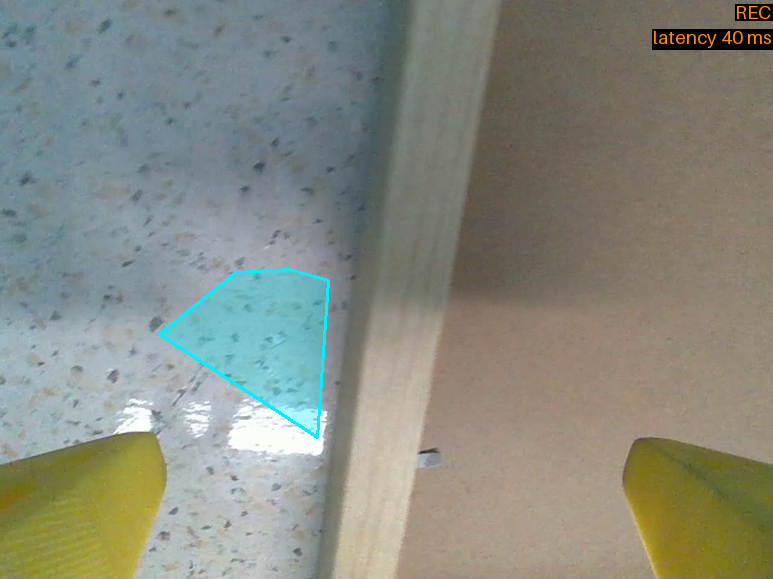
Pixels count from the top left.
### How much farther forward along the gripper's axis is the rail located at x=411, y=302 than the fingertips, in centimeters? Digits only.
3.3

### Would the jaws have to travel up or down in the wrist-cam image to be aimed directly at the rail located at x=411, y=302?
up

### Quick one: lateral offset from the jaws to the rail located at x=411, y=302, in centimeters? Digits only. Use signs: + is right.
0.4

